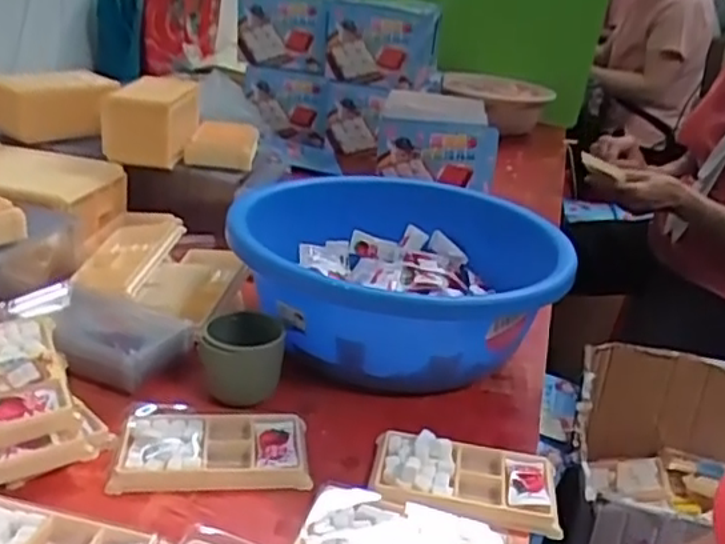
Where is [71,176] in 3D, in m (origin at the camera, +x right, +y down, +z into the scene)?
(-0.345, -0.113, 0.907)

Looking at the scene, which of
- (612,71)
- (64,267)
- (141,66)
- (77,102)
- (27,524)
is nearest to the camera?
(27,524)

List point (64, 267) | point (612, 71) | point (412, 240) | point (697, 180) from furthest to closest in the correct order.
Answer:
1. point (612, 71)
2. point (697, 180)
3. point (412, 240)
4. point (64, 267)

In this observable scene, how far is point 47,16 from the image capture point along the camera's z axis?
50.68 inches

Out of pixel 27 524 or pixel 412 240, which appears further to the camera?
pixel 412 240

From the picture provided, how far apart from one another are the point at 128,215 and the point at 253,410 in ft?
1.223

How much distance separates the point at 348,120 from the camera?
132.6cm

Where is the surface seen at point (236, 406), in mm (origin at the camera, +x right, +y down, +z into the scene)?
(-103, 110, 622)

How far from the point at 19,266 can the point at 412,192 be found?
409 mm

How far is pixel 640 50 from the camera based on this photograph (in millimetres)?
2138

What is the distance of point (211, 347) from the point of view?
0.593m

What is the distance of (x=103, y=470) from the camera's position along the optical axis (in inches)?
20.94

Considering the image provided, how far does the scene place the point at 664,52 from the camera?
6.628 ft

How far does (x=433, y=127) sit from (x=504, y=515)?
67.3cm

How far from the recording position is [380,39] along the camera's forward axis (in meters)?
1.251

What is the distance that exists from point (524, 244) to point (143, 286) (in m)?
0.392

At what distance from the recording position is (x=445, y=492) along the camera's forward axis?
53.3 cm

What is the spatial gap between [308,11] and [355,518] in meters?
1.045

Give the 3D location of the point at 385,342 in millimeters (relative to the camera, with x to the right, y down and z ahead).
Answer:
(18, 55, 589)

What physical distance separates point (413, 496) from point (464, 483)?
51mm

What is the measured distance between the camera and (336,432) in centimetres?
60.1

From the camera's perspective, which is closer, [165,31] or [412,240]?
[412,240]

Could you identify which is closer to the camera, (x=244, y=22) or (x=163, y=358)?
(x=163, y=358)
